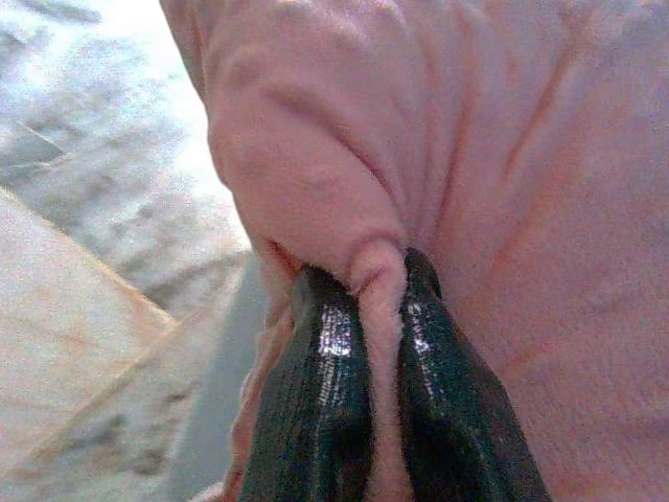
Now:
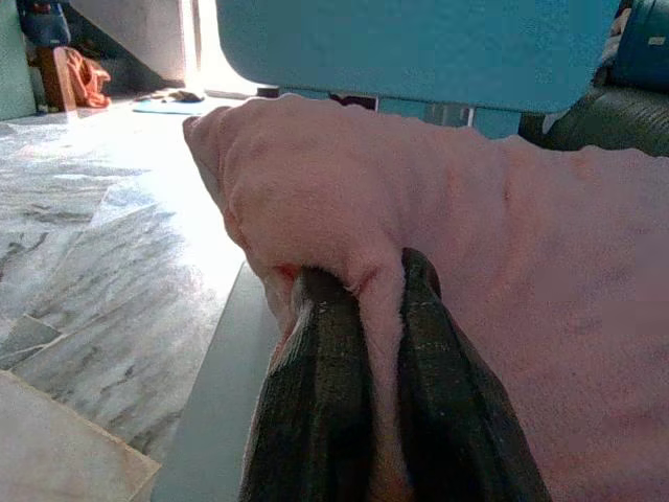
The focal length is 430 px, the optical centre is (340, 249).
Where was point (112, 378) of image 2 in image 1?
[124, 214]
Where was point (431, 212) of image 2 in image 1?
moved
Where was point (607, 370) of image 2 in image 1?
moved
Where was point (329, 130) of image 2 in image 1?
moved
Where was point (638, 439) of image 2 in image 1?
moved
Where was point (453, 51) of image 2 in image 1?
out of view
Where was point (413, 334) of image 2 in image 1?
on the gripper
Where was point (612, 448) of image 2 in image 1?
moved
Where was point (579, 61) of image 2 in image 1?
out of view
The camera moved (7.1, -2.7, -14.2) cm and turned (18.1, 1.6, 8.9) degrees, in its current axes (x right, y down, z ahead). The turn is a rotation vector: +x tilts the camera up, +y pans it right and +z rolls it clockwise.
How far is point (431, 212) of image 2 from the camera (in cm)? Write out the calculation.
Same point in image 1: it moved, so can't triangulate
Estimated depth ~ 11.5 cm
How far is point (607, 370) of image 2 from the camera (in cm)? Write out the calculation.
Same point in image 1: it moved, so can't triangulate
Estimated depth ~ 9.5 cm
